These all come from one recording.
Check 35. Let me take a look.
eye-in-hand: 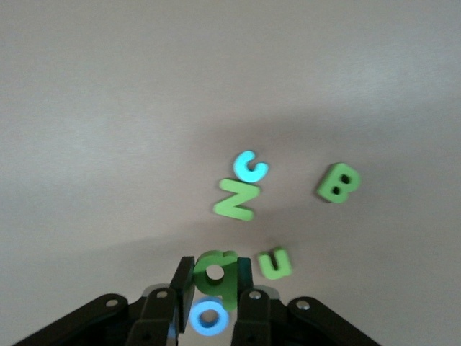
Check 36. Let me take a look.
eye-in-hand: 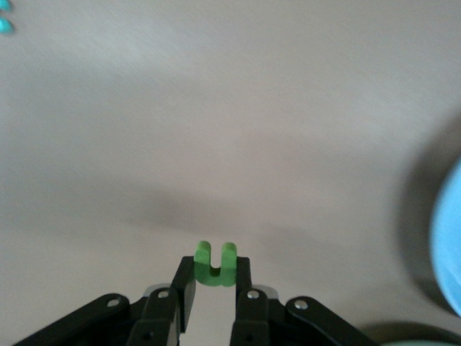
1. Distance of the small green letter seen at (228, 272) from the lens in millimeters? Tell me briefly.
Maybe 149 mm.
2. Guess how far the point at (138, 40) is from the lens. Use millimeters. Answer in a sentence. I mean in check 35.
The camera is 212 mm from the point at (138, 40).
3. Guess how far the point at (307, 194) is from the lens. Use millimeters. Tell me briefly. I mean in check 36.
About 213 mm from the camera.
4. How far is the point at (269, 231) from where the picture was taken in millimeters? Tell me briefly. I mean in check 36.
Looks like 223 mm.
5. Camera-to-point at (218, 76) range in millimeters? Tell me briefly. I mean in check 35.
219 mm.
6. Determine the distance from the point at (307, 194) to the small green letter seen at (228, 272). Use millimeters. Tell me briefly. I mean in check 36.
Approximately 95 mm.
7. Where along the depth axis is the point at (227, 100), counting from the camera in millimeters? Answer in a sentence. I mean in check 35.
Its depth is about 222 mm.
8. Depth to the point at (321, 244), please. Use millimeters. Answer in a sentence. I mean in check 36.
It's 222 mm away.
